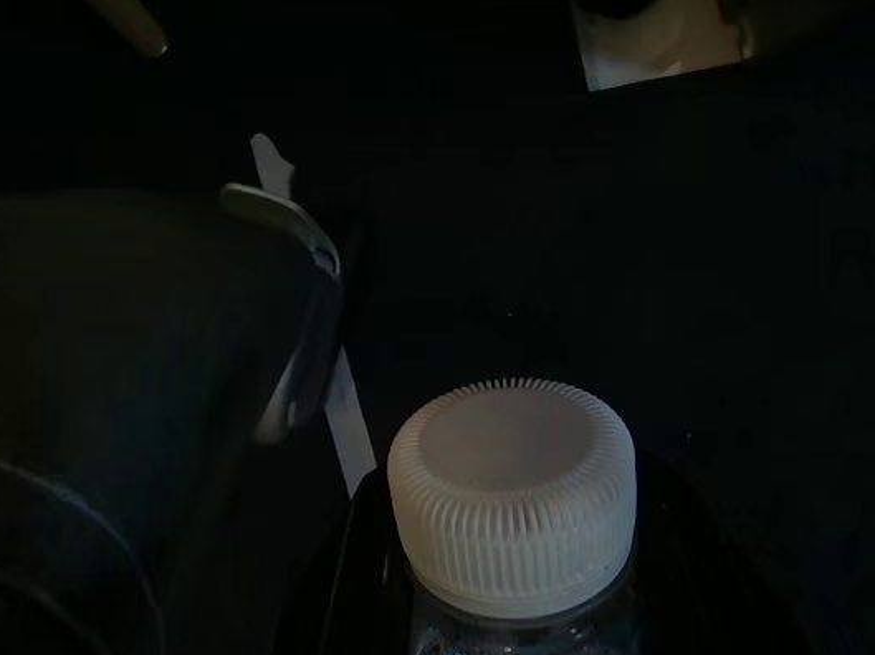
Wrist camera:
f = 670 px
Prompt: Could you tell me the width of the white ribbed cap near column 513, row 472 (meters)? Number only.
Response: 0.026

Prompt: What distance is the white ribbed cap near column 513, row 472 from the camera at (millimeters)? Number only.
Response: 70

